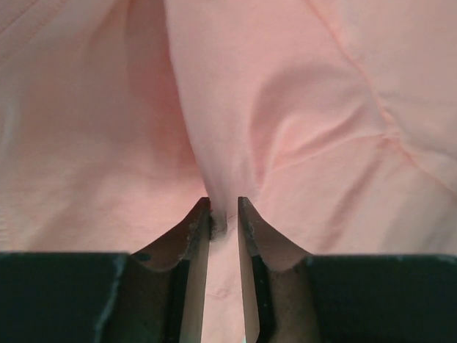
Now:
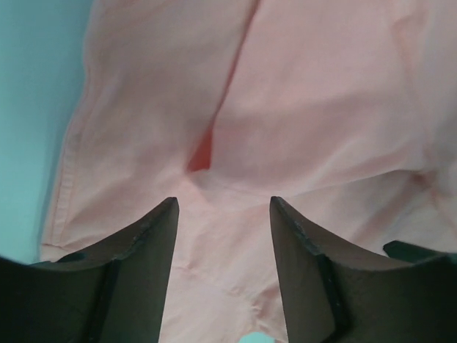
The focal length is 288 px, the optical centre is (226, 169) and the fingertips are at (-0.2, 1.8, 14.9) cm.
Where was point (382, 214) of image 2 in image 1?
[357, 185]
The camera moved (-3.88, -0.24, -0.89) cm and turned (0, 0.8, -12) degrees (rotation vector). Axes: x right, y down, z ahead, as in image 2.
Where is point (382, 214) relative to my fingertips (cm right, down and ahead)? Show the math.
In image 1: (357, 185)
Lens distortion: small
Corrected for the turn = (357, 185) rotated by (0, -0.8, 12) degrees = (346, 211)
Disparity in x = 346 − 382 = -36 px
Pixels from centre = 346 − 226 = 120 px
Depth = (focal length × move right − pixels from centre × move ahead) / disparity = (288 × (-3.88) − 120 × (-0.89)) / (-36) = (-1117.44 − (-106.8)) / (-36) = -1010.64 / (-36) = 28.1 cm
Right of the camera ≈ 15.4 cm
Down from the camera ≈ 4.4 cm
Offset = (right, down, depth) − fingertips = (15.4, 4.4, 28.1) − (-0.2, 1.8, 14.9) = (15.6, 2.6, 13.2) cm
Is that point where the fingertips would close? no
